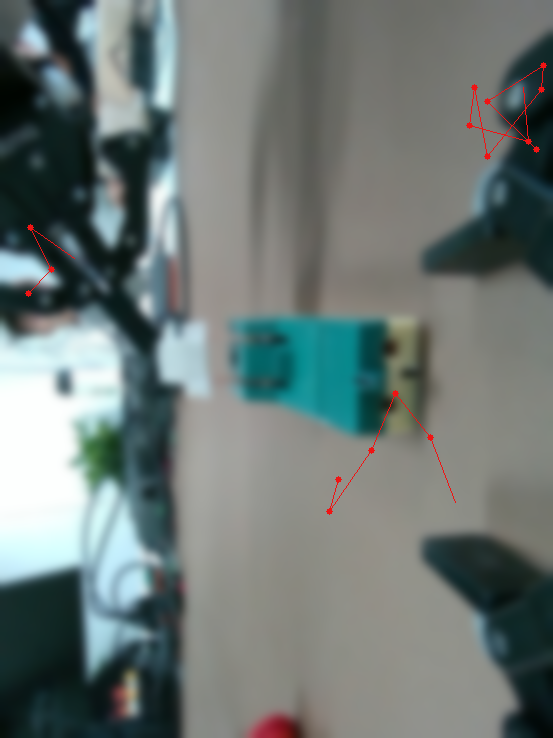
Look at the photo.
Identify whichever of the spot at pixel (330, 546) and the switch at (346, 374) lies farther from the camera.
The spot at pixel (330, 546).
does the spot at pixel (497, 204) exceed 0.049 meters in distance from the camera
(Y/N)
Y.
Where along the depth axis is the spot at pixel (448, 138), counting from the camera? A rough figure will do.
0.16 meters.
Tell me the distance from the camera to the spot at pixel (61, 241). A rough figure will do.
0.25 meters.
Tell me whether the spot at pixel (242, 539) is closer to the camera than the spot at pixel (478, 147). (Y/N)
N.
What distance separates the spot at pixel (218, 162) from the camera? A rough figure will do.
0.43 meters.
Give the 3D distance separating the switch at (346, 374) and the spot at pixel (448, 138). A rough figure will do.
0.09 meters.
